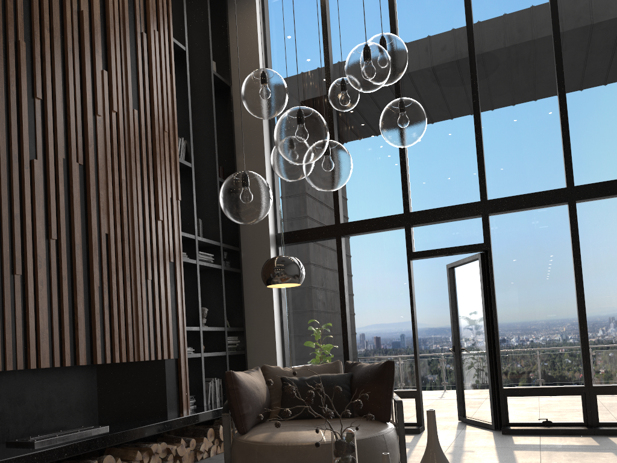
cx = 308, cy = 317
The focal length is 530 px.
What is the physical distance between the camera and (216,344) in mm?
6345

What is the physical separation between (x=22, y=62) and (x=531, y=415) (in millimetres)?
5585

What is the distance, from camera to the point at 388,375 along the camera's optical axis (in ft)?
14.1

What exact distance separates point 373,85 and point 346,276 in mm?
4382

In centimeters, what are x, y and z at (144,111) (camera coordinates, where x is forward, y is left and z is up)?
(503, 157, 197)

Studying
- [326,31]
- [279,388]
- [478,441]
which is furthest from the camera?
[326,31]

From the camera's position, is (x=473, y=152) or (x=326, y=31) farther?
(x=326, y=31)

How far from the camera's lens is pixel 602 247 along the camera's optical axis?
541cm

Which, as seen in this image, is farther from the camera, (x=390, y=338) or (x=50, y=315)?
(x=390, y=338)

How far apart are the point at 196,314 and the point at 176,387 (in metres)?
0.99

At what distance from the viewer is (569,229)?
553cm

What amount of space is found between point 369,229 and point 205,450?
3.13 m

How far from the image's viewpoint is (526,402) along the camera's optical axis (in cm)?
564

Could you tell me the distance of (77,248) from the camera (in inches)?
162

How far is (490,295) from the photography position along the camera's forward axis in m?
5.83

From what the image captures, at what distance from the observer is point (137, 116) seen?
16.1ft

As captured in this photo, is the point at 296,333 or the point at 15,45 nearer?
the point at 15,45

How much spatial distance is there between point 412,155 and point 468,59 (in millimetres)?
1194

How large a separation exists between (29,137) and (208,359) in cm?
324

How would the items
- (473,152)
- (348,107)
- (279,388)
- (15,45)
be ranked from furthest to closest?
(473,152), (279,388), (15,45), (348,107)

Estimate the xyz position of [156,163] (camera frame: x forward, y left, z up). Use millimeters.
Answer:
(5081, 1466, 1480)

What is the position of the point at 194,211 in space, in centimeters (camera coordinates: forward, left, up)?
(591, 128, 118)

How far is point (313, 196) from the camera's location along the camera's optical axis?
6.72 m
